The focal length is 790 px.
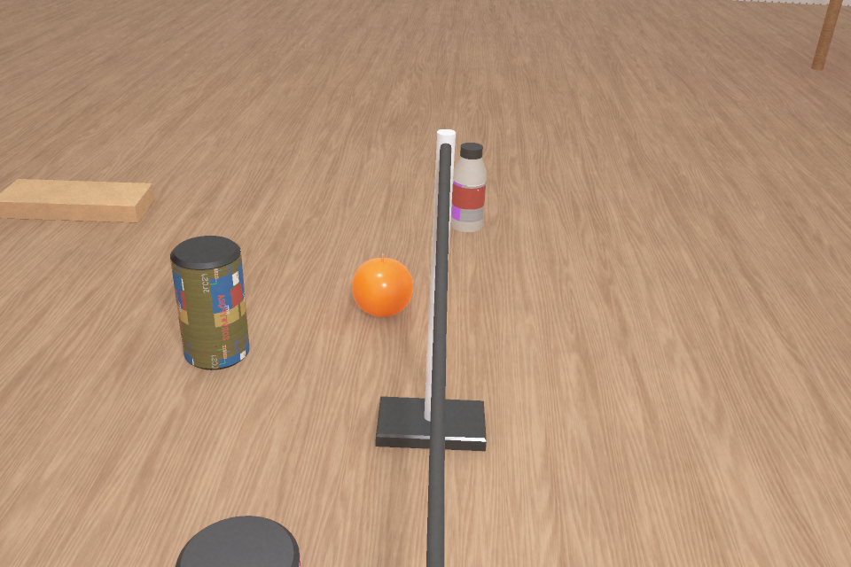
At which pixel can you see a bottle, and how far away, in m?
(468,189), 1.057 m

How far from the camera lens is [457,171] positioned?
3.465 feet

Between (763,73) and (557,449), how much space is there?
1.540m

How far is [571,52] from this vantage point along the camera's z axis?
2.021 m

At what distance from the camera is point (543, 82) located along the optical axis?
1.764 m

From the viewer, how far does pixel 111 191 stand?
1100mm

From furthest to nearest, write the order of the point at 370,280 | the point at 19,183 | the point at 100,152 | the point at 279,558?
the point at 100,152 → the point at 19,183 → the point at 370,280 → the point at 279,558

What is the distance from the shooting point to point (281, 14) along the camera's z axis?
229.7 centimetres

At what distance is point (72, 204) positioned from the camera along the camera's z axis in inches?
41.80

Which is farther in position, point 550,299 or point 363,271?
point 550,299

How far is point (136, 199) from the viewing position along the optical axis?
3.543 feet

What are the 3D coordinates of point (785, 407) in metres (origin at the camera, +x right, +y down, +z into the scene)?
(0.354, 0.121, 0.775)

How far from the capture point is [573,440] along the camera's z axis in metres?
0.721

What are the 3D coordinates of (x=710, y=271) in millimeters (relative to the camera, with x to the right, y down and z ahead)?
(367, -15, 1015)

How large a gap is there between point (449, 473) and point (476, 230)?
1.575 feet

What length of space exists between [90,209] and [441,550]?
0.856 meters

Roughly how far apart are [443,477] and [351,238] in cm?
66.5

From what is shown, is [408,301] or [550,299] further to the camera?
[550,299]

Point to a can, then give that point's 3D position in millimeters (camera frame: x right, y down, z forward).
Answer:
(210,301), at (-204, 17, 750)
